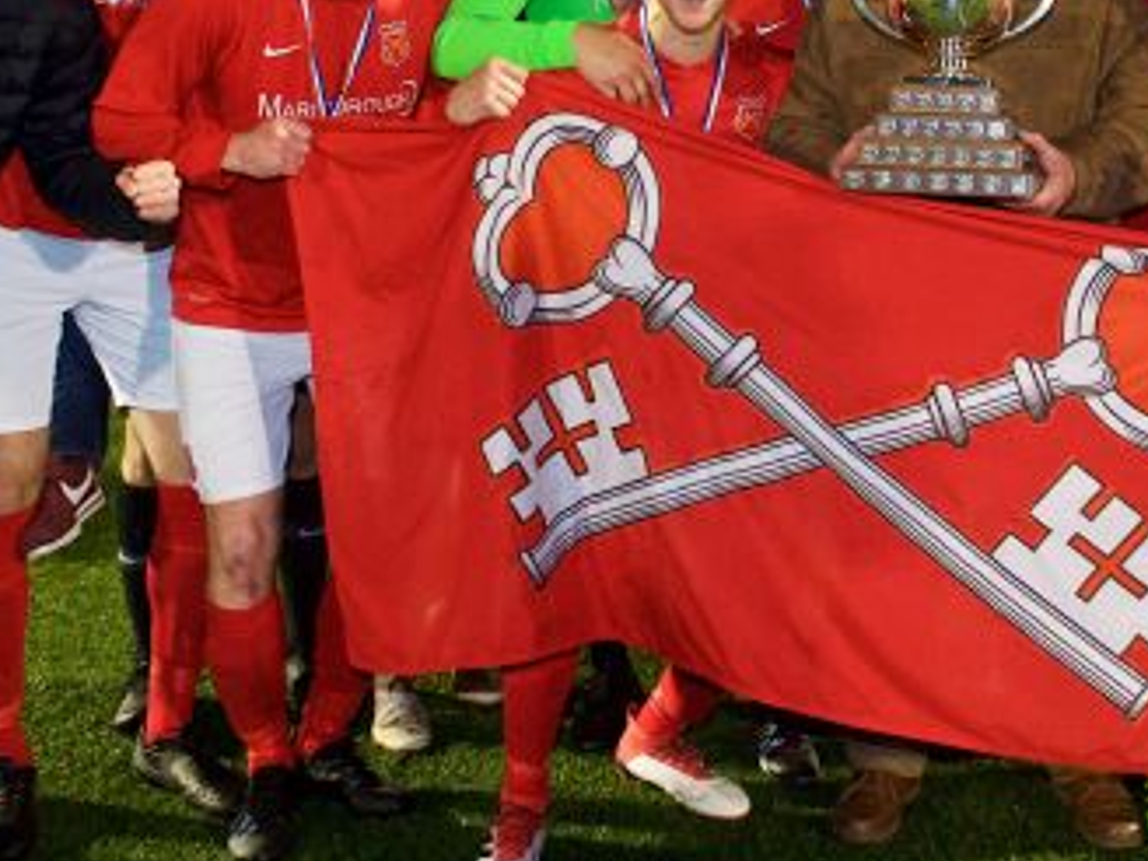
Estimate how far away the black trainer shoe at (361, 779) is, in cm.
415.6
